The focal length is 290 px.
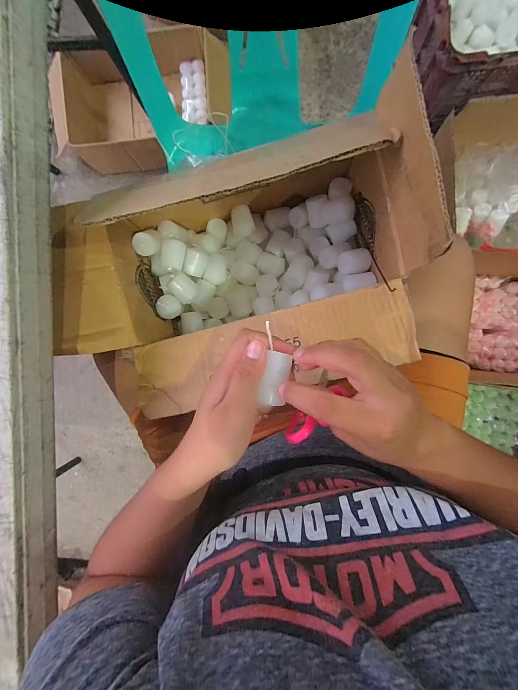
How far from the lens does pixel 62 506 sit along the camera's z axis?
39.78 inches

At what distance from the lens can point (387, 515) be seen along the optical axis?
0.744 ft

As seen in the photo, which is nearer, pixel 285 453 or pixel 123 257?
pixel 285 453

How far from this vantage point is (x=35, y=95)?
0.894 ft

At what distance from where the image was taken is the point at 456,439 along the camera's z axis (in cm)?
24.3

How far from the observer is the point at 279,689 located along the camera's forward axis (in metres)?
0.147

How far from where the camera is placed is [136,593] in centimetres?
22.9

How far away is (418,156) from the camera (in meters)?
0.264

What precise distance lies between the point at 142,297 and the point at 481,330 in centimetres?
83.5

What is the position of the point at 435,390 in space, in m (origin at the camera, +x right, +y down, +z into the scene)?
(0.238, 0.062, 0.388)

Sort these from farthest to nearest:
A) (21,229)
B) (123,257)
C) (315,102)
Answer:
(315,102)
(123,257)
(21,229)

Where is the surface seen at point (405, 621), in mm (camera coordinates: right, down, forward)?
(85, 161, 167)

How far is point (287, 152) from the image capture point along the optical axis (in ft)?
1.033

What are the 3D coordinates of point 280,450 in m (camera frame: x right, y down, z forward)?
(0.026, 0.130, 0.353)

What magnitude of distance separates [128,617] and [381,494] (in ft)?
0.702

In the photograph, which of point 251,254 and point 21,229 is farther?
point 251,254

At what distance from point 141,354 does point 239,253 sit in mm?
257

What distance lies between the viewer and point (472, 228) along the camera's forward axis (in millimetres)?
695

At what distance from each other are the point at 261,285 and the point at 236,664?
451 mm

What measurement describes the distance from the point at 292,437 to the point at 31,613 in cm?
30.9

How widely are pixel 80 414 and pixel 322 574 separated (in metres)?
1.086

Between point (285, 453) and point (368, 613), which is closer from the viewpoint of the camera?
point (368, 613)

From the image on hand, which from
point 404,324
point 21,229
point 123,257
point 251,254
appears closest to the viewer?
point 21,229
